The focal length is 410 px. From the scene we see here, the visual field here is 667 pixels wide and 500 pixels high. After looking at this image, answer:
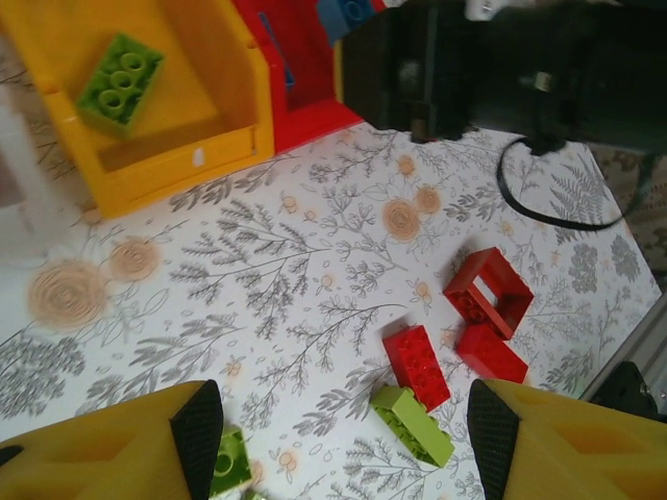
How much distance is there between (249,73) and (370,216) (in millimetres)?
155

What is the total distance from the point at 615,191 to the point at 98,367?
68.9cm

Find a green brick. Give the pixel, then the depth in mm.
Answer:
[412,425], 294 mm

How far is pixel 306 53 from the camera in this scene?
35.8cm

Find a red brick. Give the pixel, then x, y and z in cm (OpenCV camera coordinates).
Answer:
(417, 365), at (6.4, 9.1, 32.1)

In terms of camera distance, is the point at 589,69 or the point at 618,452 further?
the point at 589,69

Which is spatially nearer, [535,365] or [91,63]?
[91,63]

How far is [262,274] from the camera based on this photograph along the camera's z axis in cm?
30.1

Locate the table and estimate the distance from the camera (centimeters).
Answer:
(261, 271), 30.1 centimeters

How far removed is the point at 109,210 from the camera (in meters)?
0.234

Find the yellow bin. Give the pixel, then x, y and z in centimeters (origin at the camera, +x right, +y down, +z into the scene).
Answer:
(156, 167), at (-10.8, -5.0, 24.1)

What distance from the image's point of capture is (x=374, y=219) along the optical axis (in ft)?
1.172

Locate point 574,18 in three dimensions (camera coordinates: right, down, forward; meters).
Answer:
(0.094, -0.092, 0.159)

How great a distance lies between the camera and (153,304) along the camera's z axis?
0.865ft

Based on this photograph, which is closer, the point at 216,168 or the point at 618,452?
the point at 618,452

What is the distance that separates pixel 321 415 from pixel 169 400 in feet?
0.780

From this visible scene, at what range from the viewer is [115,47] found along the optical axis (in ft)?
0.880

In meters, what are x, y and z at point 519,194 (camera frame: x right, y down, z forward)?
(0.205, -0.063, 0.453)

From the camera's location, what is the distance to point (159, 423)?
0.070 metres

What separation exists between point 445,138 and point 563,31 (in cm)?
6.6

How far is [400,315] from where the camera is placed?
348mm
